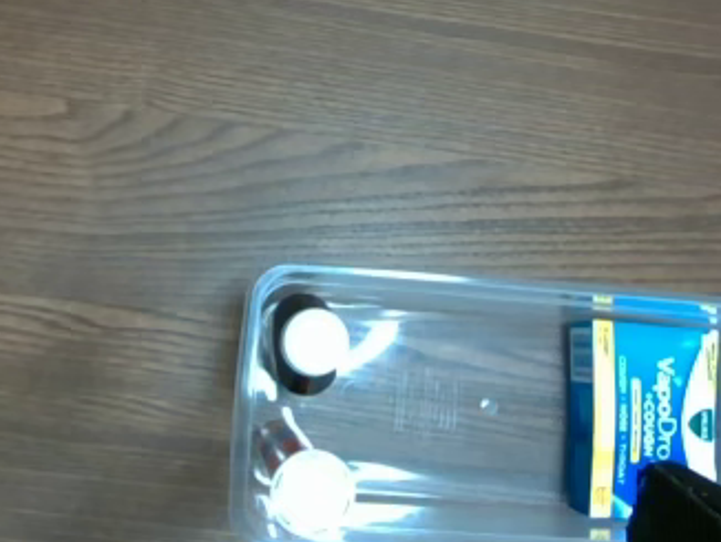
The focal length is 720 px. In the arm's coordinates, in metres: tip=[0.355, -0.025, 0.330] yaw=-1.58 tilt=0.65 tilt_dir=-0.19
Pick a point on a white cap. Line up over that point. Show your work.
White cap: at (315, 330)
Going straight down, the gripper lands at: (207, 389)
Error right in the image ≈ 0.043 m
Error up in the image ≈ 0.030 m
Image right, in the arm's axes = (cos(yaw), sin(yaw)) = (cos(-1.58), sin(-1.58)) = (-0.009, -1.000)
Image up, in the arm's axes = (-sin(yaw), cos(yaw)) = (1.000, -0.009)
Move = error right × image right + error up × image up = 0.043 × (-0.009, -1.000) + 0.030 × (1.000, -0.009) = (0.030, -0.043) m
Goal = tip + move = (0.355, -0.025) + (0.030, -0.043) = (0.385, -0.068) m
Length of the move = √(0.030² + (-0.043)²) = 0.052 m
Lined up to begin with (within 0.02 m)? 0.052 ≥ 0.02, so no
